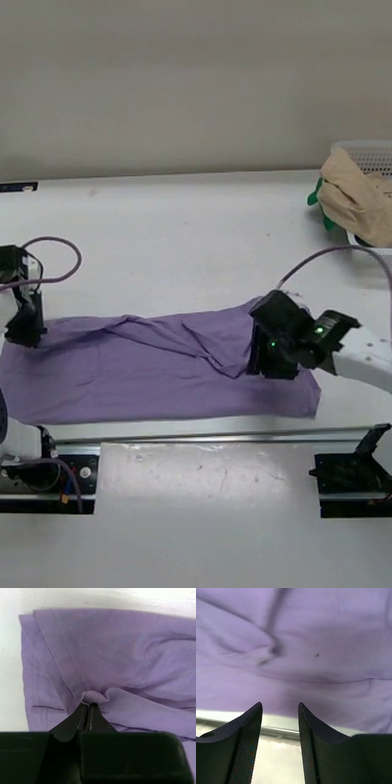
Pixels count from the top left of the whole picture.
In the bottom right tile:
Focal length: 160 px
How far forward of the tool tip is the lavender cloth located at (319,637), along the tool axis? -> 6.3 centimeters in the pointing direction.
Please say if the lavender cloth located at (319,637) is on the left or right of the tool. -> Right, that's it.
